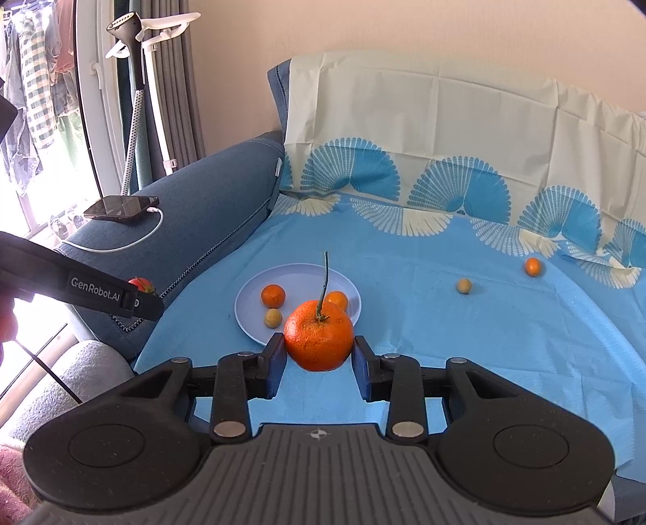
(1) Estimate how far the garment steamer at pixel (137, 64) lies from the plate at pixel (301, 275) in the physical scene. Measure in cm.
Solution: 79.9 centimeters
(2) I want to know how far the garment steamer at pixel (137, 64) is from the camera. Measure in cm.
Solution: 61.0 centimeters
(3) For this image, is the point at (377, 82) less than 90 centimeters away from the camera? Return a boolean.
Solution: true
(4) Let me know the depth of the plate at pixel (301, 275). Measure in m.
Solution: 0.540 meters
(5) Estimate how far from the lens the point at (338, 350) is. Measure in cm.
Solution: 12.7 centimeters
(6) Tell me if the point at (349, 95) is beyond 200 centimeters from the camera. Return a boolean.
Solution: false
